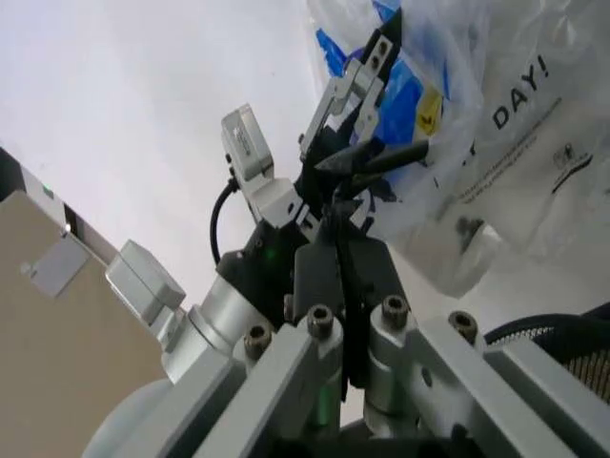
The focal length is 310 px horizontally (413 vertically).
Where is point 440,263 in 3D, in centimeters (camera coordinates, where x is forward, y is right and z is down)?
(41.9, 18.7, 3.0)

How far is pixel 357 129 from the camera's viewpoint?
218 mm

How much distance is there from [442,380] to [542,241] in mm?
426

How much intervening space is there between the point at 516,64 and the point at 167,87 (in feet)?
1.626

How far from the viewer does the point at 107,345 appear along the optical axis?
1.940 m

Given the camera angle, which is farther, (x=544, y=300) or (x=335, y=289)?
(x=544, y=300)

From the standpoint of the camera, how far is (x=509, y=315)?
476mm

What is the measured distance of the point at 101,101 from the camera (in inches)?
23.58

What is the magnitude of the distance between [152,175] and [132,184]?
0.084 metres

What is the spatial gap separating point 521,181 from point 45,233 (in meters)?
2.607

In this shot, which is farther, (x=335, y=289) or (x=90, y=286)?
(x=90, y=286)

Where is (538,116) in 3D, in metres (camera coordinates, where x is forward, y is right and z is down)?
(0.308, 0.238, -0.089)

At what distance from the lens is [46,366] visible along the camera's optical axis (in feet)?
5.756

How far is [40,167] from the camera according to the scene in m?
0.819

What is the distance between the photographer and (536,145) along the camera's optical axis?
0.326 meters

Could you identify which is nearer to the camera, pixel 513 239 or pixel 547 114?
pixel 547 114

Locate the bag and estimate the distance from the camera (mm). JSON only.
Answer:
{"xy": [496, 144], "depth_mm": 335}

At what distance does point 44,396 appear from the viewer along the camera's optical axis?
1696 millimetres
